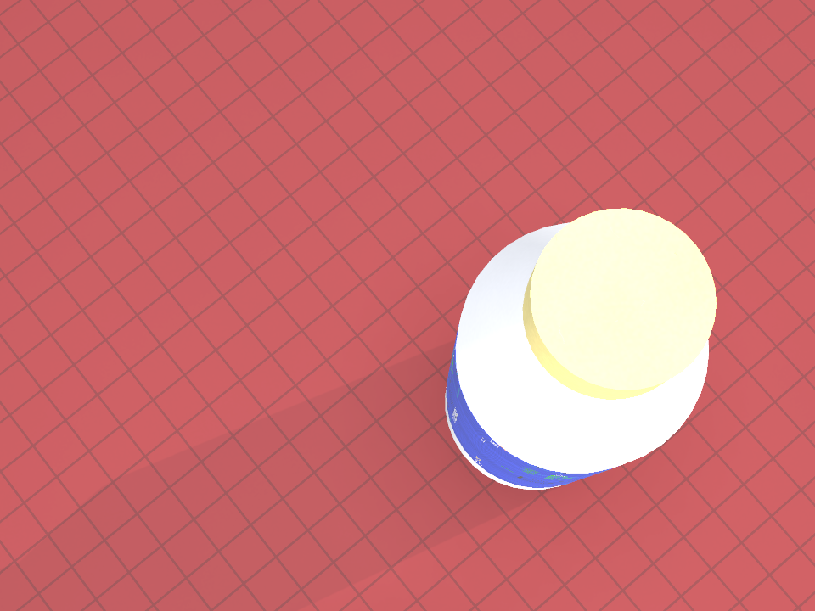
<question>Need to know if the spot at (116, 593) is further from the camera than the spot at (701, 343). Return a boolean.</question>
<answer>True</answer>
<question>How much more depth does the spot at (158, 201) have than the spot at (634, 366)? (Unit: m) No need to be exact.</question>
<answer>Approx. 0.16 m</answer>
<question>Less than 0.48 m between the lens and the spot at (217, 491)? Return a boolean.</question>
<answer>True</answer>
<question>distance camera the bottle seen at (580, 349)
(Unit: m) No need to be exact.</question>
<answer>Approx. 0.18 m</answer>
